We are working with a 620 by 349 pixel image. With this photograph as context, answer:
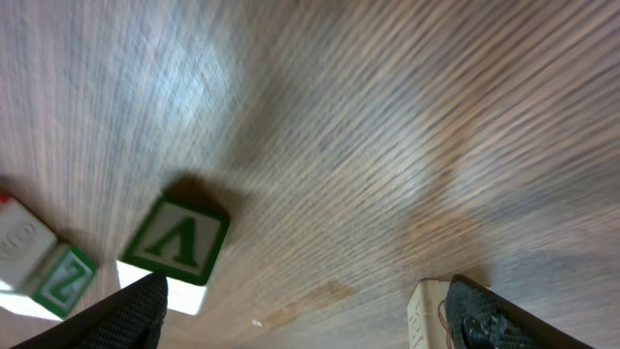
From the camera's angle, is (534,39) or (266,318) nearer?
(534,39)

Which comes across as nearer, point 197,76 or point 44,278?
point 197,76

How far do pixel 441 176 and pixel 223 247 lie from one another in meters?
0.097

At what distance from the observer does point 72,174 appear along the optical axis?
0.393 ft

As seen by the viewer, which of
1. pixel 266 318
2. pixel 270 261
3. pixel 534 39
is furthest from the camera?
pixel 266 318

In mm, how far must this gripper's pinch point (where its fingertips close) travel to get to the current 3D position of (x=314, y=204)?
29

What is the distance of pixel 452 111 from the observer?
0.077 meters

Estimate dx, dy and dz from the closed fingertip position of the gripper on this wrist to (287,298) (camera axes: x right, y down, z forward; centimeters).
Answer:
(-1.0, 3.2, 7.5)

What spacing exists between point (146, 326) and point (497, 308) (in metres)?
0.088

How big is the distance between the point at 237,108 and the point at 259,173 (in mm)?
25

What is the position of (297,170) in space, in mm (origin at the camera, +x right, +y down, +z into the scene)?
(-3, -1, 100)

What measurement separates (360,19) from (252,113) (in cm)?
3.7

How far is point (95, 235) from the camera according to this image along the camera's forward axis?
152 mm

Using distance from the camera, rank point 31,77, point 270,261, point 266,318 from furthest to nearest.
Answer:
point 266,318 → point 270,261 → point 31,77

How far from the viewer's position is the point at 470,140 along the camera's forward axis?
0.082 meters

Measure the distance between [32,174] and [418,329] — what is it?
0.168 meters

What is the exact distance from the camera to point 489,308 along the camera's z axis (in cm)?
7.3

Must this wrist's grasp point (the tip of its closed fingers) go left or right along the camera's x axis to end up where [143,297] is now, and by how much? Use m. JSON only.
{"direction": "left", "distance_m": 0.042}

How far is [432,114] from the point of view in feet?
0.259

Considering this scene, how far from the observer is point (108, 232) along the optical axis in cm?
14.9

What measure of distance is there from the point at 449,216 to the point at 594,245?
1.94 inches

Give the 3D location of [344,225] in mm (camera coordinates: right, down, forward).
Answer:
(14, 19, 116)

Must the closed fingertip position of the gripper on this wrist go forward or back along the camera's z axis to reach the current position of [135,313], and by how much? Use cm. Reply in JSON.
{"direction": "back", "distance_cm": 1.7}

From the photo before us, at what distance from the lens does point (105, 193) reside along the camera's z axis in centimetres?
12.6

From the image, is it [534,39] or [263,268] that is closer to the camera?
[534,39]

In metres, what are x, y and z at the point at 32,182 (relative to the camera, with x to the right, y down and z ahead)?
(-0.113, 0.004, 0.128)

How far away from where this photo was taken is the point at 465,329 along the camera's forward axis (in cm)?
8.3
